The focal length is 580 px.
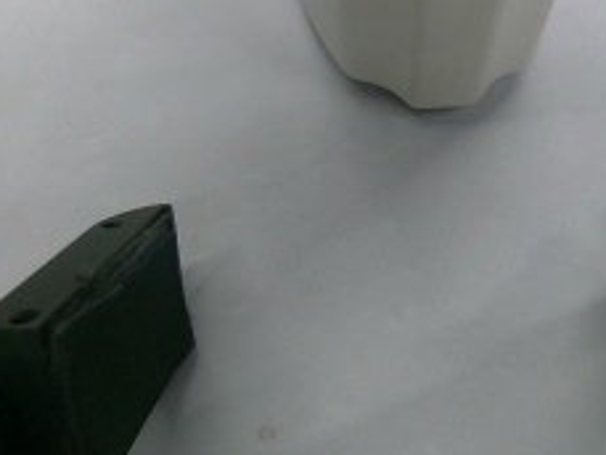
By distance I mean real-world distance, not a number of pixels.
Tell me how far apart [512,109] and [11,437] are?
104 mm

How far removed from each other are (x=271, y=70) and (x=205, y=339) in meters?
0.06

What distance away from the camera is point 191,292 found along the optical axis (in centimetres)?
10.7

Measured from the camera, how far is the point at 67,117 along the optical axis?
0.13 m

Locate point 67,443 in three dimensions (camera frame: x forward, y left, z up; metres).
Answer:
(0.067, 0.026, -0.024)

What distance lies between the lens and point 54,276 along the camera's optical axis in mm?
74

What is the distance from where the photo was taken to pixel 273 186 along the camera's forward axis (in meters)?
0.12

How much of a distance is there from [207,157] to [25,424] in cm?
6.5

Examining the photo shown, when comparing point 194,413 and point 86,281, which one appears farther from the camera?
point 194,413

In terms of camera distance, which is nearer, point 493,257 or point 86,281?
point 86,281

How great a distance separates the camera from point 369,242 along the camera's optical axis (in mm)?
108

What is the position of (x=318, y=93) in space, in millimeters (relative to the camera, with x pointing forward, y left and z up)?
(124, -4, 28)

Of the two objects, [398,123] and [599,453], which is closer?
[599,453]

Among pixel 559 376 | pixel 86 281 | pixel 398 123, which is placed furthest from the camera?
pixel 398 123

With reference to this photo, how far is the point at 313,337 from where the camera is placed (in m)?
0.10

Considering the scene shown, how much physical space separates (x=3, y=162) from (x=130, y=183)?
27 millimetres

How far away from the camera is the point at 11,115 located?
129 mm

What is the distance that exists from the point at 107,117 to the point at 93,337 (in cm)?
6.8

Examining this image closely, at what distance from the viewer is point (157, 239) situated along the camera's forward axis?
86 mm

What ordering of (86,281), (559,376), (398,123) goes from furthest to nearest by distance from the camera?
1. (398,123)
2. (559,376)
3. (86,281)

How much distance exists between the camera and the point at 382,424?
93 millimetres

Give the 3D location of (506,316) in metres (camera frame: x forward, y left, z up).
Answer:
(0.099, -0.037, -0.016)

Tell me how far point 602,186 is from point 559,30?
41 millimetres
